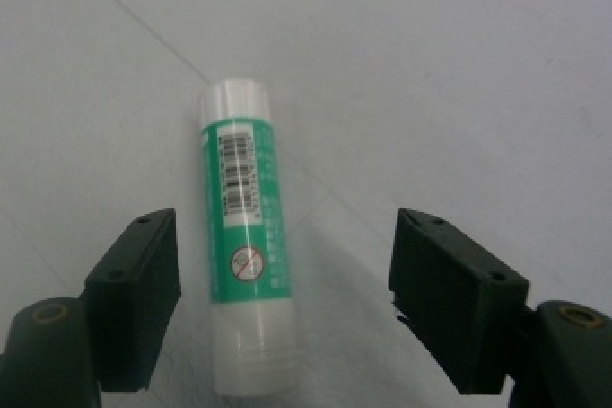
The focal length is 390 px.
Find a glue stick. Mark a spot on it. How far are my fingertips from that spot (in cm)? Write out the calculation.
Where the fingertips would meet: at (281, 245), depth ≈ 11.2 cm
Glue stick: at (255, 345), depth ≈ 10.6 cm
Ahead = object depth - fingertip depth = 10.6 - 11.2 = -0.6 cm
Right of the fingertips ≈ -0.7 cm
Down from the fingertips ≈ 2.7 cm
Straight-line distance = √(ahead² + right² + down²) = √((-0.6)² + (-0.7)² + 2.7²) = 2.9 cm
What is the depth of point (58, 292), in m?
0.14
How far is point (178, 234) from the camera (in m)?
0.14
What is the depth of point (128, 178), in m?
0.14
